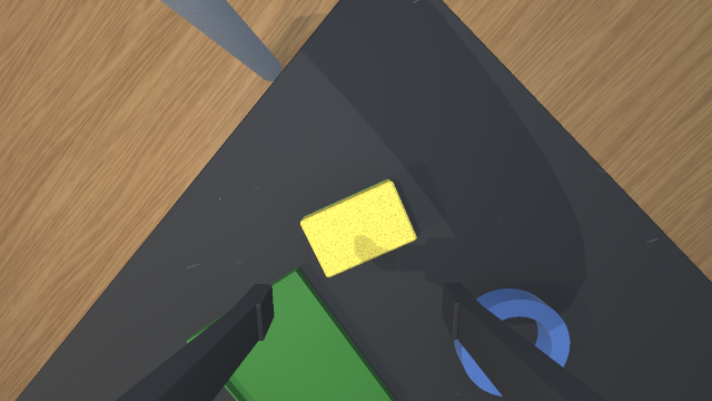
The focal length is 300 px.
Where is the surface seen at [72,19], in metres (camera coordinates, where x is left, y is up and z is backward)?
(1.051, 0.671, -1.119)

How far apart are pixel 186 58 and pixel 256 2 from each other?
338 mm

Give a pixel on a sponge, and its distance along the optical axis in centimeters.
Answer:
[358,227], 28.7 centimeters

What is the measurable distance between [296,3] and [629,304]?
1.26 meters

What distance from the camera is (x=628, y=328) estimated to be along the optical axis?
13.39 inches

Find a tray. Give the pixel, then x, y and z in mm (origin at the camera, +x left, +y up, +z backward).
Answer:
[304, 354], at (58, -173, -338)

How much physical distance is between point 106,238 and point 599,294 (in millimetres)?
1617

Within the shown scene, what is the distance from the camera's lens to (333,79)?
29.0 centimetres

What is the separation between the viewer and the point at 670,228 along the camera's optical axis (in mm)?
1286

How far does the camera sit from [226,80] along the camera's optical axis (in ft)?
3.81

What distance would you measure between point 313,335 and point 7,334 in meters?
1.86

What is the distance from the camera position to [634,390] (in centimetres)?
35.4

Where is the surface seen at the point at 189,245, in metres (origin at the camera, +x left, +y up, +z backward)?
(0.175, -0.047, -0.318)

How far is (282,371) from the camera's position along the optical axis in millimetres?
341

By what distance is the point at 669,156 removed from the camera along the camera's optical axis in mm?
1232

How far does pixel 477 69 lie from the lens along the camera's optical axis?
0.29 meters

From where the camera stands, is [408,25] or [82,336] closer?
[408,25]

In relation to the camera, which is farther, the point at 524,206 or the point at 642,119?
the point at 642,119

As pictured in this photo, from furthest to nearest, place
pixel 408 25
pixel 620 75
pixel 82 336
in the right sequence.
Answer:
1. pixel 620 75
2. pixel 82 336
3. pixel 408 25
